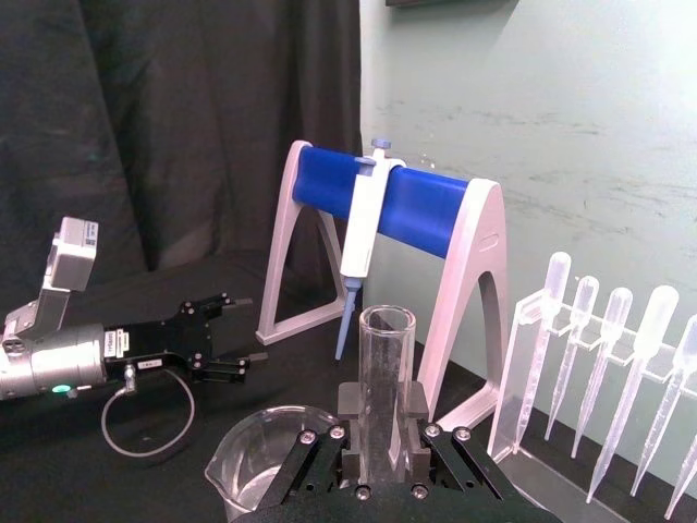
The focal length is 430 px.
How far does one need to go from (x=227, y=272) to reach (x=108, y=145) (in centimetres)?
29.0

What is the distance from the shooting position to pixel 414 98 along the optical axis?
855mm

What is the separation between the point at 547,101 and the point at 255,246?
61.1 cm

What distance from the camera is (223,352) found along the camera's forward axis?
595 millimetres

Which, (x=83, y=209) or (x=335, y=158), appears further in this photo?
(x=83, y=209)

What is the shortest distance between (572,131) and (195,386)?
65.3 cm

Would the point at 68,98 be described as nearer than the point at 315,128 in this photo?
Yes

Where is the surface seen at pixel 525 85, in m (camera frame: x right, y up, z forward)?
(0.286, 0.285, 0.687)

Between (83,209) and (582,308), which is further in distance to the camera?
(83,209)

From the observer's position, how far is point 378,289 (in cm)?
110.8

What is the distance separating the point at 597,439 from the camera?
75.2cm

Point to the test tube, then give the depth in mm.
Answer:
(383, 376), 141 mm

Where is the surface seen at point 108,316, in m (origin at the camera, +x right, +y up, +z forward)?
(-0.378, -0.086, 0.672)

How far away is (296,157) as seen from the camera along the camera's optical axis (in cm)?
54.3

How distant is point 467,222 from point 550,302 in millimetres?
89

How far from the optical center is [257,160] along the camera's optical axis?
2.801 ft

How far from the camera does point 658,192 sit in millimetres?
593

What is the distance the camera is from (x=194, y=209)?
2.708ft
